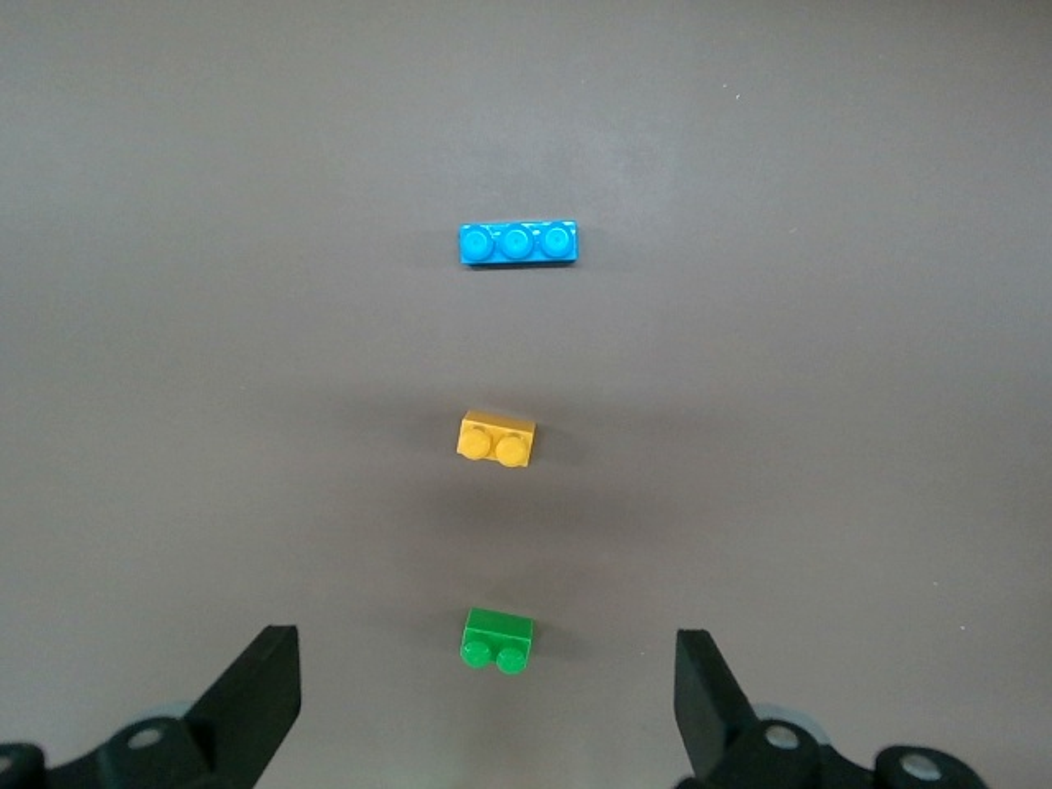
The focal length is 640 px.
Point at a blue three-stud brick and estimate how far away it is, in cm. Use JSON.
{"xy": [510, 242], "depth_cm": 49.9}
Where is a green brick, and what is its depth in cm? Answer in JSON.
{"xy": [498, 636], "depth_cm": 58.2}
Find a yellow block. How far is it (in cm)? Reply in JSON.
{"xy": [490, 436], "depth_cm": 54.3}
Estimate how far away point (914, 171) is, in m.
0.525
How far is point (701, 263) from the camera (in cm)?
54.6
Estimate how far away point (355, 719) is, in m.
0.649
